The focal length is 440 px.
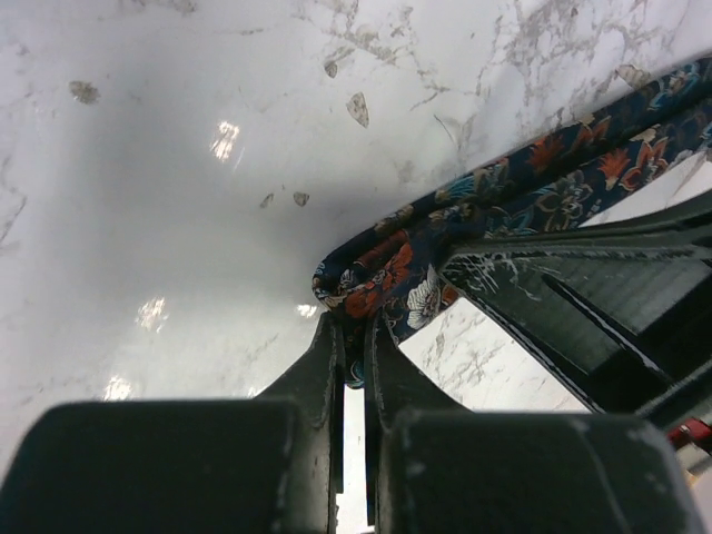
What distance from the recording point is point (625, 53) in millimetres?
192

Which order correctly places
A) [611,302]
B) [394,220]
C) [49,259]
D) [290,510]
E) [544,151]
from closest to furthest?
[290,510], [49,259], [611,302], [394,220], [544,151]

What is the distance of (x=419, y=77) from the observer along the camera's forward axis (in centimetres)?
14.4

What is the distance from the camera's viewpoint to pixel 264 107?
0.123 m

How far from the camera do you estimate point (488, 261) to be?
0.150m

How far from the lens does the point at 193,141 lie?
11.7 cm

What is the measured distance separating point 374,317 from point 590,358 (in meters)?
0.076

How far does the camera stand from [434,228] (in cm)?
15.4

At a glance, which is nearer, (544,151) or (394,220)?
(394,220)

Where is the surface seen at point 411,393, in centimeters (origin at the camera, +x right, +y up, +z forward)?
(0.9, -2.3, 8.1)

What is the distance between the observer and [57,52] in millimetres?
95

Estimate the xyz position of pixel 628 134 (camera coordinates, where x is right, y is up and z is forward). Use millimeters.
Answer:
(125, 64, 204)

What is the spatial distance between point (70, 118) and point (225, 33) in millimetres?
42

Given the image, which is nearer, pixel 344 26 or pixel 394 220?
pixel 344 26

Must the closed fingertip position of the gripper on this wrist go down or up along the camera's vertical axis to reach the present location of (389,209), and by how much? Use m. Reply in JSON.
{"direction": "up", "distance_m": 0.041}

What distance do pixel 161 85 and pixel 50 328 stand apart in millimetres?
74

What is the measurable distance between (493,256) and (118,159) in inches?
4.56

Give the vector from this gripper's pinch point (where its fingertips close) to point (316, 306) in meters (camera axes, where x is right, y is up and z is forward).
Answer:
(-0.016, 0.004, 0.019)

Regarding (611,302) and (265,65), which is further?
(611,302)

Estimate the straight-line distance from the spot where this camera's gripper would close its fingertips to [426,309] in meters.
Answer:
0.031

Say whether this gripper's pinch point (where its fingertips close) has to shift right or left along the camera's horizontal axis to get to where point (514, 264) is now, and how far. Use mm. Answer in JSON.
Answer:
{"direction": "right", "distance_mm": 53}

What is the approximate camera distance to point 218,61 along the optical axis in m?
0.112

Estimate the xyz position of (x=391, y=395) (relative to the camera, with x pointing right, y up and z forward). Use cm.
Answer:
(0.5, -2.3, 8.0)

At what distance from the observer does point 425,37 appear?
0.138 m

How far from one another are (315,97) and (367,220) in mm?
49

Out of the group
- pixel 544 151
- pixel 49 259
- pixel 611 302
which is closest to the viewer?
pixel 49 259

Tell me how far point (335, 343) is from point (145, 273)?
61 millimetres
